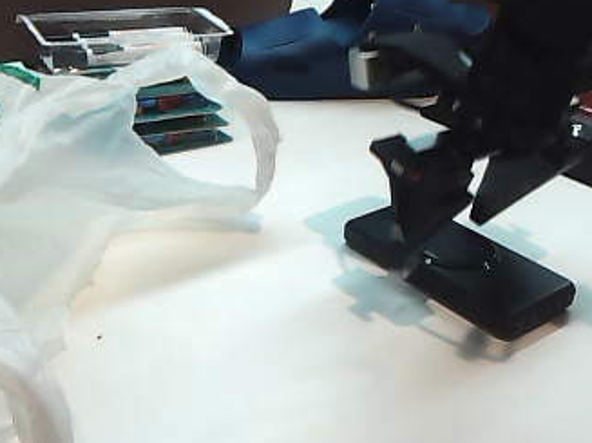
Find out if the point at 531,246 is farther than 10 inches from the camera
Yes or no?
yes
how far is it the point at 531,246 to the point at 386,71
7.0 inches or so.
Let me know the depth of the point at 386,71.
Roughly 19.8 inches.
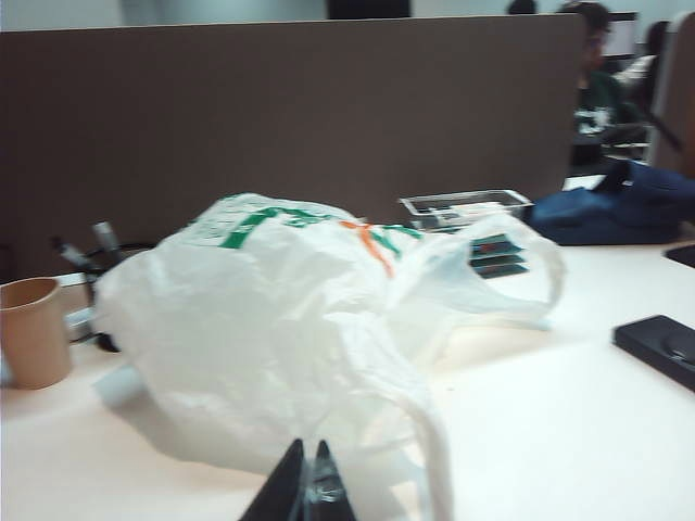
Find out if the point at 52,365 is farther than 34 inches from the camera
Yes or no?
no
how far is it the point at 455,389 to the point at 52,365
15.6 inches or so.
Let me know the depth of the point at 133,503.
Roughly 13.8 inches.
